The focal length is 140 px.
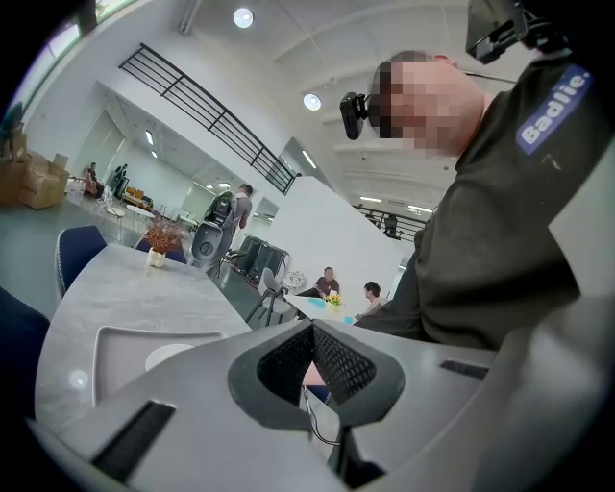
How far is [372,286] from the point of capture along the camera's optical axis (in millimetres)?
1781

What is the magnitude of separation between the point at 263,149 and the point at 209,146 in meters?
1.579

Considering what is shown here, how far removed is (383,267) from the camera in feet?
8.406

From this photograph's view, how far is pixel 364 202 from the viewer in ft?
23.264

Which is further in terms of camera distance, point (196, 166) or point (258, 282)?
point (196, 166)

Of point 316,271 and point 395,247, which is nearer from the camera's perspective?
point 395,247

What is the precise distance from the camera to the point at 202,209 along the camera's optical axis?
577.2 cm

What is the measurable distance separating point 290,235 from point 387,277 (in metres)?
2.536

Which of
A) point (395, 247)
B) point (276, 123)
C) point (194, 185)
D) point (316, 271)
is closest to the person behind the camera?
point (395, 247)

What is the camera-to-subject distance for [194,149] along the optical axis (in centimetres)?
257.1

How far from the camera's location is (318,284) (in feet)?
9.457

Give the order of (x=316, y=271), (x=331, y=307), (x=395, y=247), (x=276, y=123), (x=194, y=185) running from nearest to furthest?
(x=331, y=307) → (x=395, y=247) → (x=316, y=271) → (x=276, y=123) → (x=194, y=185)

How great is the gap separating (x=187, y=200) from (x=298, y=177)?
5.060 m

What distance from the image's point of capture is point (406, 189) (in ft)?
16.917

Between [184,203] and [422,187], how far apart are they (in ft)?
32.377

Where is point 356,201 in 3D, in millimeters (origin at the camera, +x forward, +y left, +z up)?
(7473, -2544, 2493)

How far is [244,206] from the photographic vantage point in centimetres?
166.5

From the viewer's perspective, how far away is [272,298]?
1.518 meters

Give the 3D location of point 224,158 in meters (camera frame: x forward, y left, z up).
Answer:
(3.010, 2.150, 2.247)

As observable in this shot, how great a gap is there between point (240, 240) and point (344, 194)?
551.2 cm

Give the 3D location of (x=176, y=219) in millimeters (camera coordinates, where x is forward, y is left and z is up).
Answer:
(4337, 5083, 1056)

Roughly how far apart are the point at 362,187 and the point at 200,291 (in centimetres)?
743.7
